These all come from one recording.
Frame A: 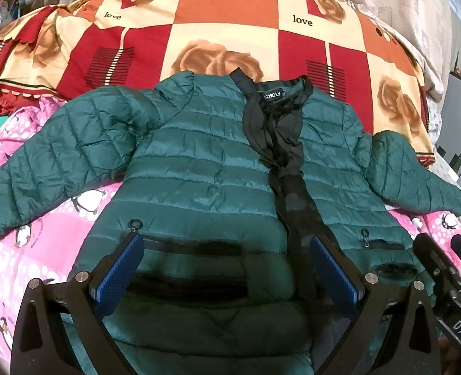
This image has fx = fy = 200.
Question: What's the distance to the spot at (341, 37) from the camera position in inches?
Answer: Looks like 14.2 in.

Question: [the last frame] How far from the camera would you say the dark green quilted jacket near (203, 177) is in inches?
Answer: 9.7 in.

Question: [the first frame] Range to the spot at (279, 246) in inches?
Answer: 6.9 in from the camera.

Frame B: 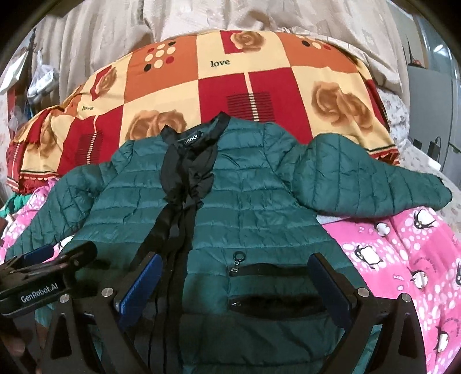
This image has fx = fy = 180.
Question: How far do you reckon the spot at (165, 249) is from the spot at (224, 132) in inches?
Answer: Around 11.2 in, point to point.

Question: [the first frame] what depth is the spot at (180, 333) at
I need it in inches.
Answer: 4.2 in, roughly.

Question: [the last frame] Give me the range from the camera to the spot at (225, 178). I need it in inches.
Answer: Around 13.7 in.

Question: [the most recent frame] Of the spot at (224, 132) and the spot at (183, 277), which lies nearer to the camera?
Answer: The spot at (183, 277) is nearer.

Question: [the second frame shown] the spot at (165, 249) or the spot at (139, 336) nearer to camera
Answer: The closer one is the spot at (139, 336).

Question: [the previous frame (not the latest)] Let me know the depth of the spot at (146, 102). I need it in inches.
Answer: Depth: 10.8 in.

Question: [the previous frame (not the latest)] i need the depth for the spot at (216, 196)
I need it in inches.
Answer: About 8.9 in.

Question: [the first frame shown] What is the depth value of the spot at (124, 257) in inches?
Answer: Maybe 3.3 in.

